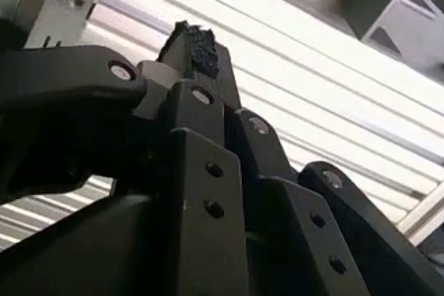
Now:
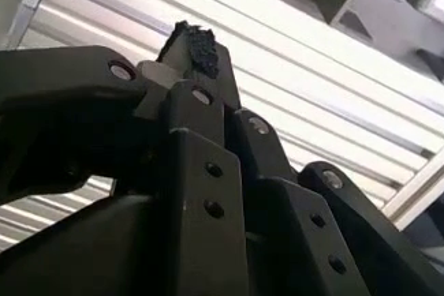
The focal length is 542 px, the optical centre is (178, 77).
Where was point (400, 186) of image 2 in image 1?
[423, 196]
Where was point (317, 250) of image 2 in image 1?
on the gripper
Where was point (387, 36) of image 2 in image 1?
[413, 50]
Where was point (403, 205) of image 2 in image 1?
[425, 215]
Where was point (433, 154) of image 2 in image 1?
out of view
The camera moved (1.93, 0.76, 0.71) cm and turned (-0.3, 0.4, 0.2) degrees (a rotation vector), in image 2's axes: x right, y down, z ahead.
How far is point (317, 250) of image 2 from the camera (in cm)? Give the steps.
In image 1: it moves with the camera, so can't triangulate
Estimated depth ≈ 8.2 cm
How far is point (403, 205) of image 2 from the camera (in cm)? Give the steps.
In image 1: (425, 215)
Lens distortion: small
With the camera's turn undone = (425, 215) rotated by (0.3, -0.4, -0.2) degrees = (421, 211)
Shift in x = 421 - 403 = 18 px
Pixels from centre = 421 - 178 = 243 px
Depth = (focal length · move right - pixels from centre · move ahead) / shift = (542 · 1.93 - 243 · 0.71) / 18 = (1046.06 - 172.53) / 18 = 873.53 / 18 = 48.5 cm
